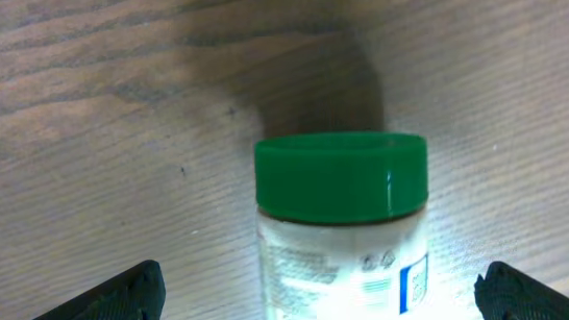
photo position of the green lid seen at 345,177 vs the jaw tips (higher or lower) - higher
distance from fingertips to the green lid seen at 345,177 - 0.030m
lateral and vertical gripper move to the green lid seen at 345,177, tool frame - right 0.009m, up 0.023m
